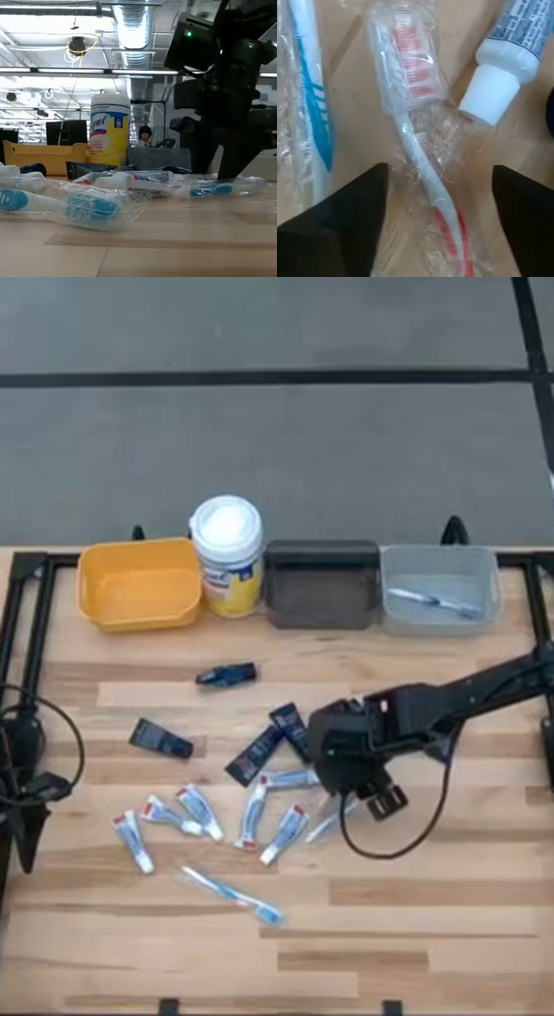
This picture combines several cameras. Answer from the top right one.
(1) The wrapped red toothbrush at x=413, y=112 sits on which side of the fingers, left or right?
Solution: Should be left.
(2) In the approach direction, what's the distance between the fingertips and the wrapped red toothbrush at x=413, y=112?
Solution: About 1.2 centimeters, forward only.
